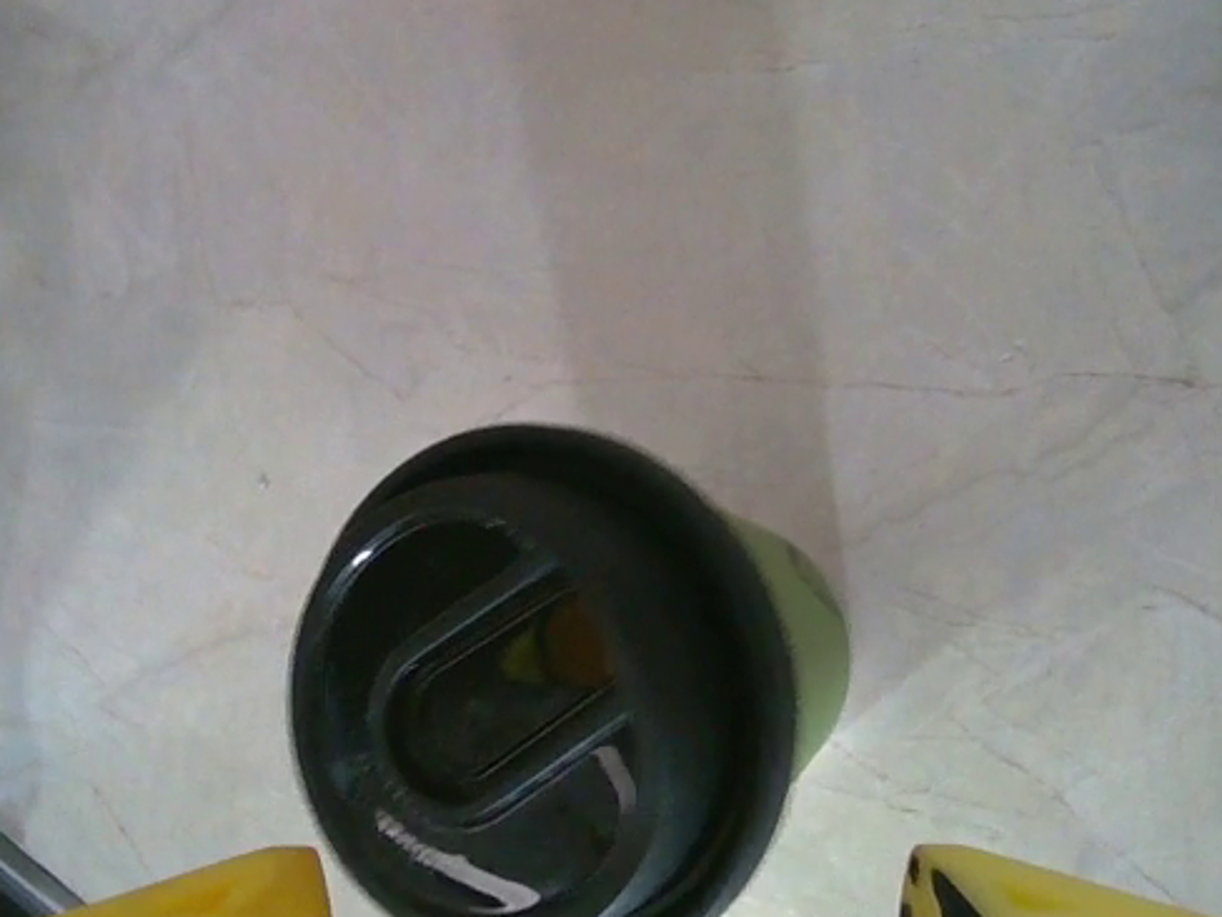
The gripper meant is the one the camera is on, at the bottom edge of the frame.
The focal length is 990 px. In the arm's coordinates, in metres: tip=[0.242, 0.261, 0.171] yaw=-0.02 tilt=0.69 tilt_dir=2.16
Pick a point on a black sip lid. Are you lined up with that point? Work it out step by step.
Black sip lid: pixel (534, 700)
Going straight down, the gripper lands at: (764, 803)
Error right in the image ≈ -0.032 m
Error up in the image ≈ 0.014 m
Image right, in the arm's axes = (cos(yaw), sin(yaw)) = (cos(-0.02), sin(-0.02)) = (1.000, -0.020)
Image up, in the arm's axes = (-sin(yaw), cos(yaw)) = (0.020, 1.000)
Move = error right * image right + error up * image up = -0.032 * (1.000, -0.020) + 0.014 * (0.020, 1.000) = (-0.032, 0.015) m
Goal = tip + move = (0.242, 0.261) + (-0.032, 0.015) = (0.210, 0.276) m
Distance to move = sqrt((-0.032)^2 + 0.015^2) = 0.035 m
Lined up (within 0.02 m)? 0.035 >= 0.02, so no
